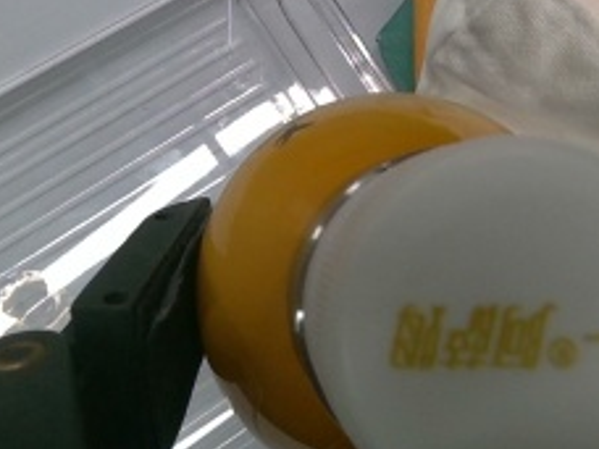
What's the distance from my viewpoint to the tray @ [38, 150]? Report lengths in millimeters. Roughly is fine. Answer in a sentence.
Answer:
The z-distance from the camera to the tray @ [38, 150] is 214 millimeters.
Give me the depth of the white cap @ [508, 324]. Report lengths in millimeters. Roughly is fine. Answer in a sentence.
Answer:
The z-distance from the camera to the white cap @ [508, 324] is 50 millimeters.
Can you tell me which is farther away, point [124, 374] or point [545, 38]? Answer in a sentence.
Answer:
Given point [124, 374] and point [545, 38], the farther one from the lens is point [545, 38].
Using depth, how far is the tray @ [38, 150] from the white cap @ [508, 324]? Report lengths in millimeters. Roughly is fine. Answer in a sentence.
Answer:
In the real scene, the tray @ [38, 150] and the white cap @ [508, 324] are separated by 204 millimeters, point to point.
